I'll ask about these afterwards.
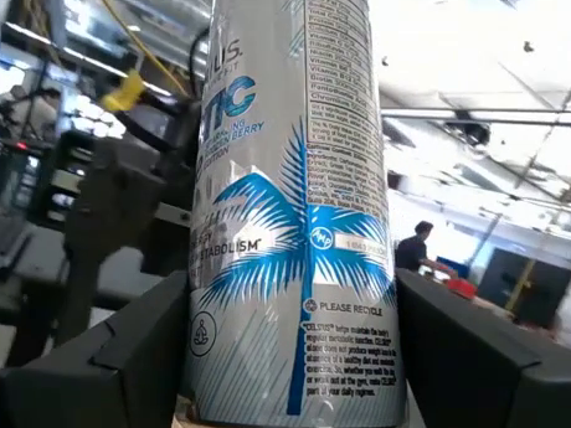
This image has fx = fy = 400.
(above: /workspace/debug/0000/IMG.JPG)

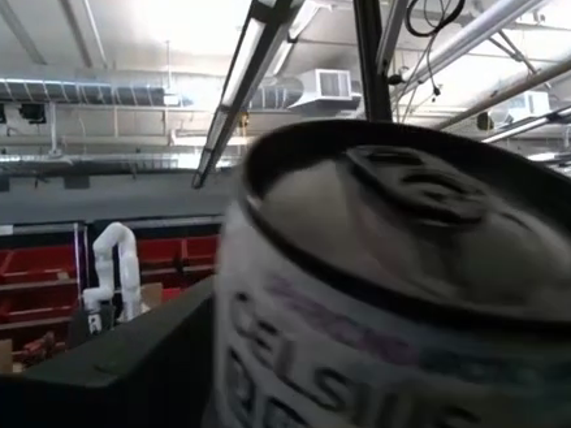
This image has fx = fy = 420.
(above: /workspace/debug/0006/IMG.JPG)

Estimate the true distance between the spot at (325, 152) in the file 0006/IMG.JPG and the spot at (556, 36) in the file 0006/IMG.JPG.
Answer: approx. 4.87 m
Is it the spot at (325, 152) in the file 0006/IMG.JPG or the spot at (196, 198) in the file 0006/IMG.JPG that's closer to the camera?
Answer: the spot at (325, 152) in the file 0006/IMG.JPG
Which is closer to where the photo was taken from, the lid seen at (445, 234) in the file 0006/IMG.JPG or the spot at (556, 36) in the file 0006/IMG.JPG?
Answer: the lid seen at (445, 234) in the file 0006/IMG.JPG
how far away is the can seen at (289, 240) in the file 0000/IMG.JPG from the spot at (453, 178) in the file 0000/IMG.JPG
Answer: approx. 5.45 m
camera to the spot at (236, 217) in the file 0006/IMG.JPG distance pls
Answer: approx. 0.06 m
